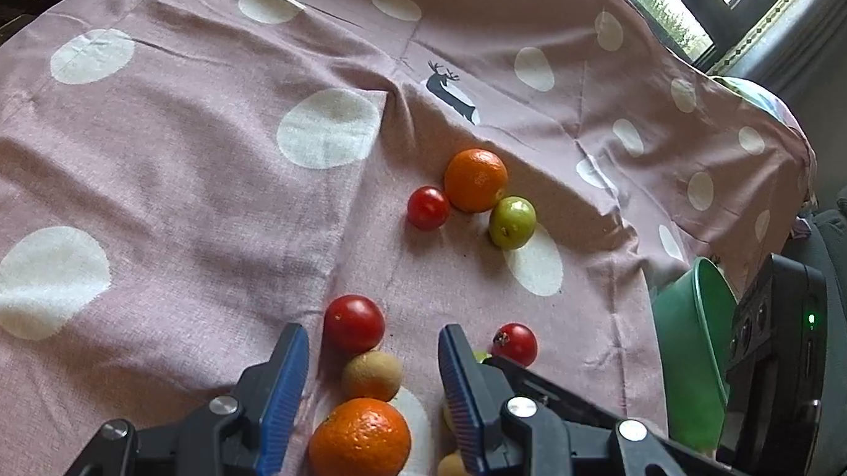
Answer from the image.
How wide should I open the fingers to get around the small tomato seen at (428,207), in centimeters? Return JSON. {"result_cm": 2.7}
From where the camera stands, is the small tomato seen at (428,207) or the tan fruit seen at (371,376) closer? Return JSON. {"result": "tan fruit"}
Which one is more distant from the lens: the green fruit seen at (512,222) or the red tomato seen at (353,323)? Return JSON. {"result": "green fruit"}
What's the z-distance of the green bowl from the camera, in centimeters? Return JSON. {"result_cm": 20.9}
